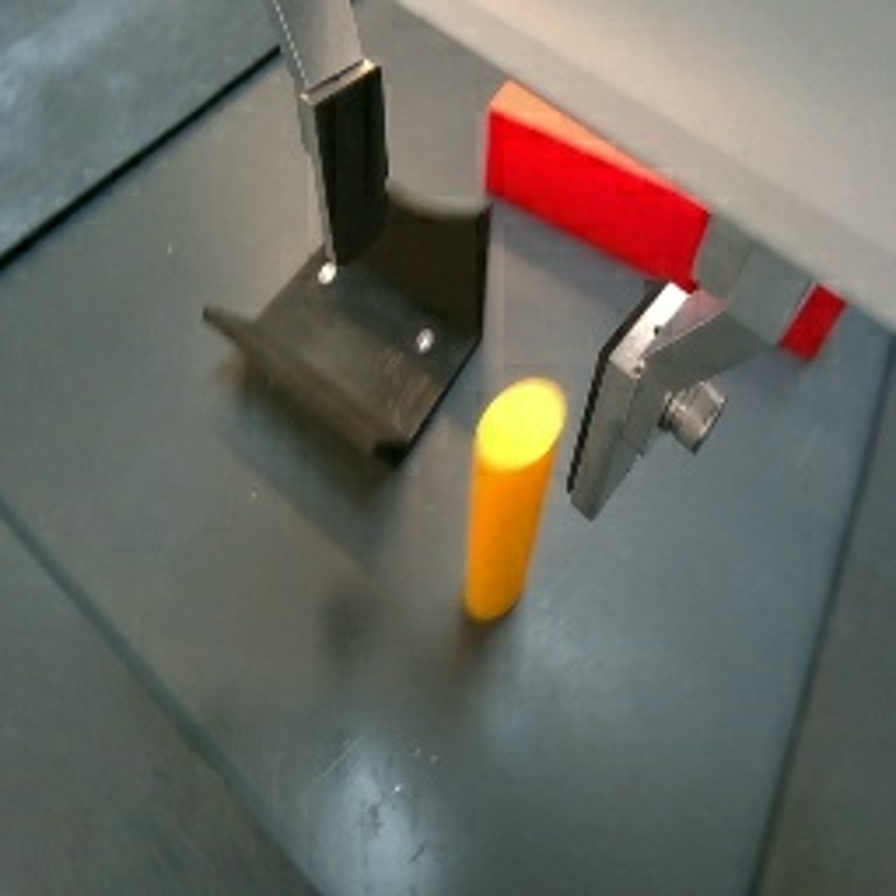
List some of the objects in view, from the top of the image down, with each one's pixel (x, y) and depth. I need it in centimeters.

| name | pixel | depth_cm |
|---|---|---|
| red rectangular block | [544, 162] | 35.9 |
| black curved metal bracket | [372, 344] | 32.7 |
| yellow cylinder | [516, 442] | 18.4 |

